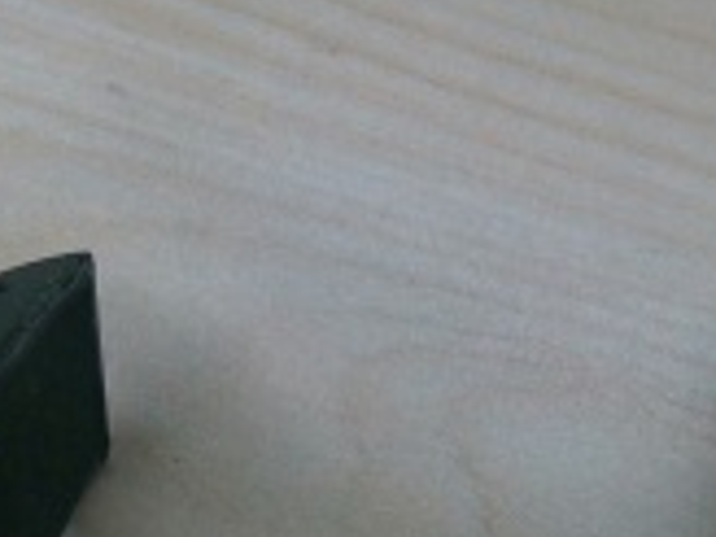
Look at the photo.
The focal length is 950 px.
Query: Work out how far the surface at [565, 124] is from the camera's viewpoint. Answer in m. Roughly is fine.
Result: 0.12m
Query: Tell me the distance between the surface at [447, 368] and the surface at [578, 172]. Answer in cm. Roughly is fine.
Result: 3cm
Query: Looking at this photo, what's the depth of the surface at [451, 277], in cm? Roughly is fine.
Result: 11cm
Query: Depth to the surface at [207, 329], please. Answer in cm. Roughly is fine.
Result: 11cm
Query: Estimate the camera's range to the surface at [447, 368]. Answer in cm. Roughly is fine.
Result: 11cm
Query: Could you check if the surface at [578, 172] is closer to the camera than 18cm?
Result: yes
